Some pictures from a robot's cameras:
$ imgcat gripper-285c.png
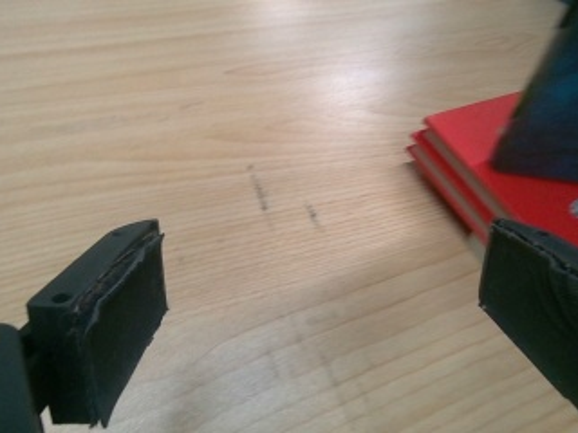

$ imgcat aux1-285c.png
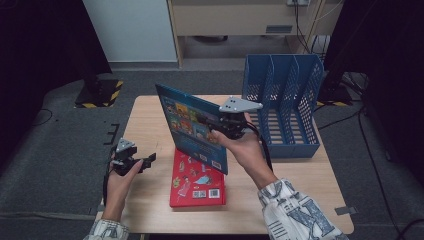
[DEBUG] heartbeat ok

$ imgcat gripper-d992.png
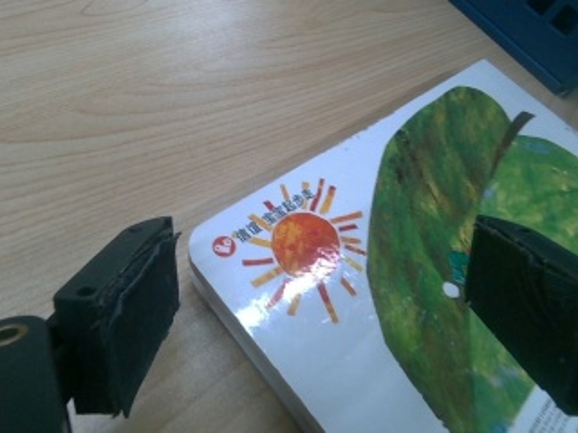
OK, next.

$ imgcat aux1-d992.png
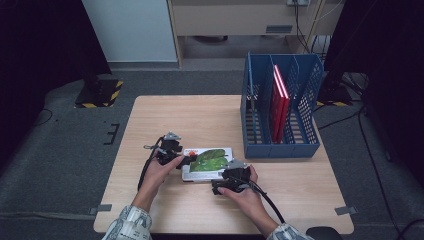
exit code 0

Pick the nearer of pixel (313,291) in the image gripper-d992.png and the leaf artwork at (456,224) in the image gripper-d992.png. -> pixel (313,291) in the image gripper-d992.png
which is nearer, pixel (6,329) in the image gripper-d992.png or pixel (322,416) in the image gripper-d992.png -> pixel (6,329) in the image gripper-d992.png
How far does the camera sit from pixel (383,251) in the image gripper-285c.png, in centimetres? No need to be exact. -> 18 centimetres
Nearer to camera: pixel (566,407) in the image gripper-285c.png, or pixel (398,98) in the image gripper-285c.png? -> pixel (566,407) in the image gripper-285c.png
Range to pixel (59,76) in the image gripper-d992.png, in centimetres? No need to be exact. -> 15 centimetres
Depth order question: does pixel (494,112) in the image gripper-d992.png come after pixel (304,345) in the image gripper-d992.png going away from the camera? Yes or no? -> yes
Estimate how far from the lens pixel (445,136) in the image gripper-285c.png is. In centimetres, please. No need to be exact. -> 18 centimetres
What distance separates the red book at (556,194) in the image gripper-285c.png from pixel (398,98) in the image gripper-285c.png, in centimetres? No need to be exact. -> 11 centimetres
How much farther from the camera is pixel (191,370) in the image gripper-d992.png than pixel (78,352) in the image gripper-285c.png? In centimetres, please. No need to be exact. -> 5 centimetres
